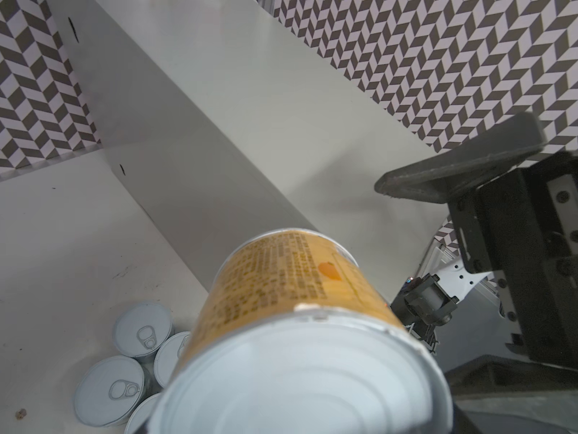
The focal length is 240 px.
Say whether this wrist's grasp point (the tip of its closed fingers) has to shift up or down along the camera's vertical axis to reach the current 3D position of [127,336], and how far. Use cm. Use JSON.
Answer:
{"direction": "down", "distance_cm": 10.2}

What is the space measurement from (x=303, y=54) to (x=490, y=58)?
1.472 ft

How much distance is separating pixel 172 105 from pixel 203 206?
10.2cm

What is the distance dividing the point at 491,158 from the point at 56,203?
65.4cm

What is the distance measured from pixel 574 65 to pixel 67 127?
3.267ft

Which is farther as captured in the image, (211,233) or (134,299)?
(134,299)

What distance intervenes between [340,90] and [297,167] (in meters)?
0.155

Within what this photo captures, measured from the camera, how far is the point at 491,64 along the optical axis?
51.2 centimetres

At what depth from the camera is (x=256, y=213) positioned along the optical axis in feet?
0.708

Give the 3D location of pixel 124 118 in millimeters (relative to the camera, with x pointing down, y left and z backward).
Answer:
(-122, 222, -346)

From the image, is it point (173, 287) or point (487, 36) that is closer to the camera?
point (173, 287)

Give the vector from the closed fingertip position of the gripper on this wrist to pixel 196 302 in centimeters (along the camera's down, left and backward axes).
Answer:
(9.4, 17.4, -35.5)

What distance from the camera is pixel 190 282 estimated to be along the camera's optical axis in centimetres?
46.3

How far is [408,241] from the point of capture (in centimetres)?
19.1

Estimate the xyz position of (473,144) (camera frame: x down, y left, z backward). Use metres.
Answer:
(-0.035, -0.097, -0.127)

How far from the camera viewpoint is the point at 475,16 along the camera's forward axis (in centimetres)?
49.8

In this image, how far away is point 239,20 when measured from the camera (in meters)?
0.324

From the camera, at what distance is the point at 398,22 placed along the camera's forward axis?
57.8 centimetres

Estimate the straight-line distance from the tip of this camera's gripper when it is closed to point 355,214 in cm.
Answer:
12.7

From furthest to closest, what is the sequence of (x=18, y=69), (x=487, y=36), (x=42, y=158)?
(x=42, y=158)
(x=487, y=36)
(x=18, y=69)

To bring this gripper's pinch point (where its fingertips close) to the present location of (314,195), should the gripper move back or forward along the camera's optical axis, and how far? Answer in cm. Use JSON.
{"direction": "forward", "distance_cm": 9.8}

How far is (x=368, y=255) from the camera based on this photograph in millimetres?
170

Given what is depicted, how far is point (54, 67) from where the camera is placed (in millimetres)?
482

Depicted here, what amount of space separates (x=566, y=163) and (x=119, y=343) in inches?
18.58

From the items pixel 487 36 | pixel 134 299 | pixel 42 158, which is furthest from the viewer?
pixel 42 158

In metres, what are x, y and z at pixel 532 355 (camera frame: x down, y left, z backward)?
(0.066, -0.125, -0.114)
